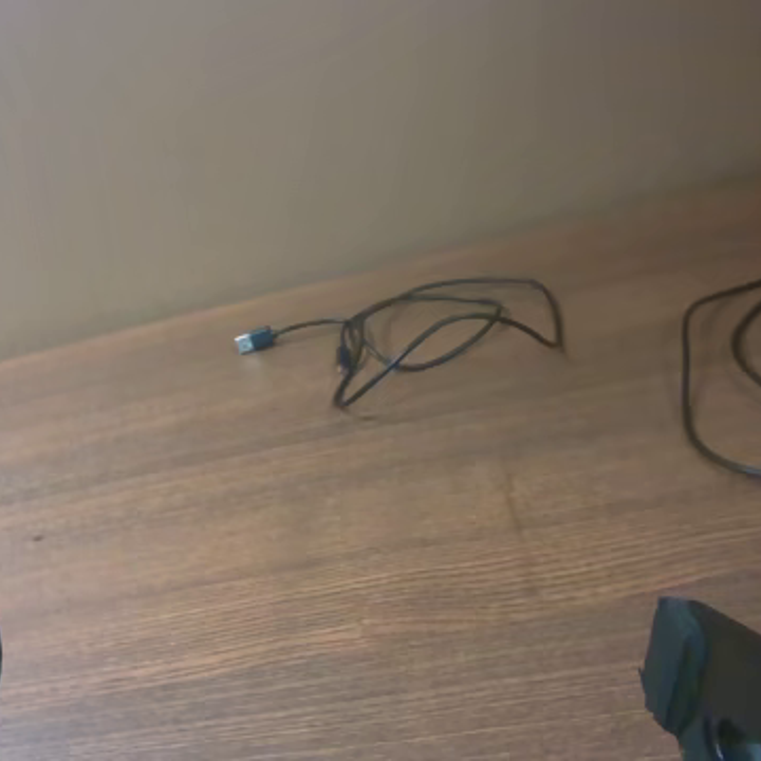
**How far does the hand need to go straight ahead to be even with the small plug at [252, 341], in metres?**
0.419 metres

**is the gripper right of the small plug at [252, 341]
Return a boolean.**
true

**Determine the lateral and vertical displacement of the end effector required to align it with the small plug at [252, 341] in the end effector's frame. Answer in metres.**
left by 0.065 metres; down by 0.122 metres

